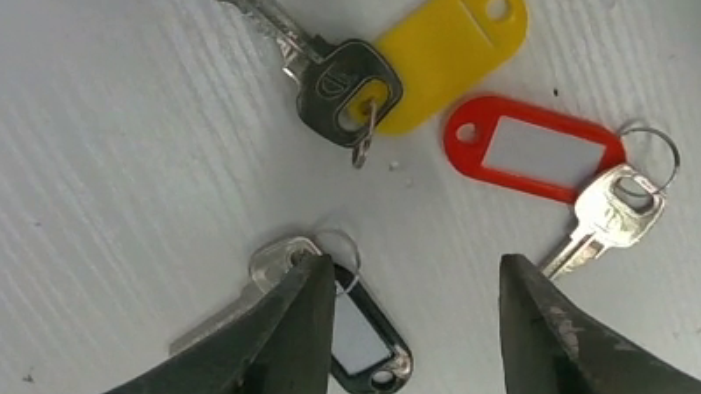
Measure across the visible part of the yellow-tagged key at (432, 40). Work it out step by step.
True size ≈ 2.3 cm
Edge pixels: (410, 11), (470, 89)
Apparent size = √((470 - 410)² + (89 - 11)²) = 98 px
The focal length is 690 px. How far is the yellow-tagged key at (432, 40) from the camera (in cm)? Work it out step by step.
Distance from the camera = focal length · true size / apparent size = 690 · 2.3 / 98 = 16.2 cm
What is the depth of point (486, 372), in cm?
19.8
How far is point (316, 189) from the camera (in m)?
0.173
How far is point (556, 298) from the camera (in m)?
0.115
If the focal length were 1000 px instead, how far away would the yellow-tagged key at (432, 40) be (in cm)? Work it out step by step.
Distance from the camera = focal length · true size / apparent size = 1000 · 2.3 / 98 = 23.5 cm
